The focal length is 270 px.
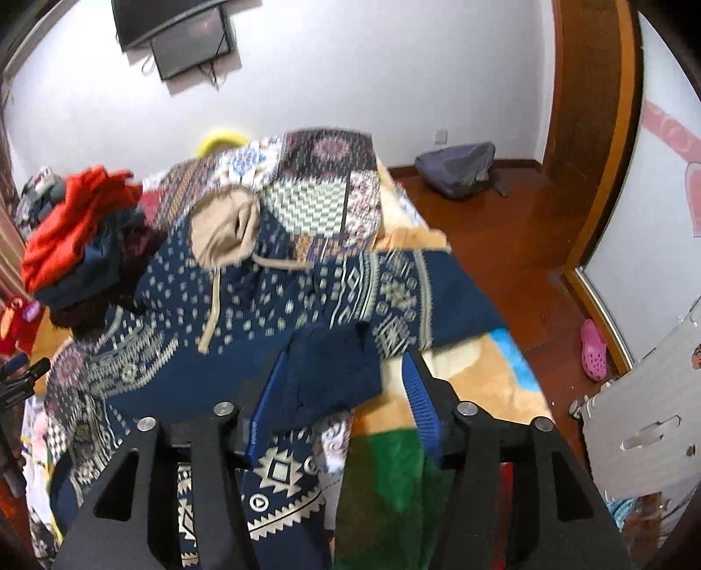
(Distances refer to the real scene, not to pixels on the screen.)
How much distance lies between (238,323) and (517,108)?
6.464 feet

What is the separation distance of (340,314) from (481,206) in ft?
4.45

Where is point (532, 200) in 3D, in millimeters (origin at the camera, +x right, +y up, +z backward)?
(1160, 550, -1292)

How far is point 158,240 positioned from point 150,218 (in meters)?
0.23

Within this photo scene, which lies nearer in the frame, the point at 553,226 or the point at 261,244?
the point at 261,244

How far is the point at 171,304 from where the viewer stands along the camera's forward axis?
363 mm

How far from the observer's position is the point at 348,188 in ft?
1.88

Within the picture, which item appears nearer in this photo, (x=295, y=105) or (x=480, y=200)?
(x=295, y=105)

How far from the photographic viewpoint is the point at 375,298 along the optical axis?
27.8 centimetres

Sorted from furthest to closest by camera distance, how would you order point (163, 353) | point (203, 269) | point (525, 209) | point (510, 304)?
point (525, 209), point (510, 304), point (203, 269), point (163, 353)

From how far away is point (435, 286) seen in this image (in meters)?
0.30

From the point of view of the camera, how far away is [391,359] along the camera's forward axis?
0.23 meters

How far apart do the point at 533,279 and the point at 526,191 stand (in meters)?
0.80

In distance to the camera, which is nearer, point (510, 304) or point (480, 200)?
point (510, 304)

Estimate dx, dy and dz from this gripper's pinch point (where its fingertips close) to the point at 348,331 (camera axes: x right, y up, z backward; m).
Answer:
(0.004, 0.004, -0.081)

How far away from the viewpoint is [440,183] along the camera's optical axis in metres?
1.27

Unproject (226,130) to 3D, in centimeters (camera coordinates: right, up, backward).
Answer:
(-62.6, 86.0, -118.4)

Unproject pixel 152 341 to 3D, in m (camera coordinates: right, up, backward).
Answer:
(-0.284, -0.077, -0.328)

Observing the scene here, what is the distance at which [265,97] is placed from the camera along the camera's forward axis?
1.09m

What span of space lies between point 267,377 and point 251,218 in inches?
15.83

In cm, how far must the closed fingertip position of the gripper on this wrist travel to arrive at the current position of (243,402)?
6.0

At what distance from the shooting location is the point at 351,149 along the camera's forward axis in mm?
650

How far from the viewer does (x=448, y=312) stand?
281 millimetres

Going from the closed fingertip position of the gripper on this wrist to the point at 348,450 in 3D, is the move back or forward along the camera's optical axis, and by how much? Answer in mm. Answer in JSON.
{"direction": "forward", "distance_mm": 41}

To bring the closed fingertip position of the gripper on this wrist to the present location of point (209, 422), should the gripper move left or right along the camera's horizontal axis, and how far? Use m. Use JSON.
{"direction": "left", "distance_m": 0.040}

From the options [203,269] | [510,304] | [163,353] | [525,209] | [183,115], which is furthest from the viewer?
[525,209]

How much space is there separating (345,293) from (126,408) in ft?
1.07
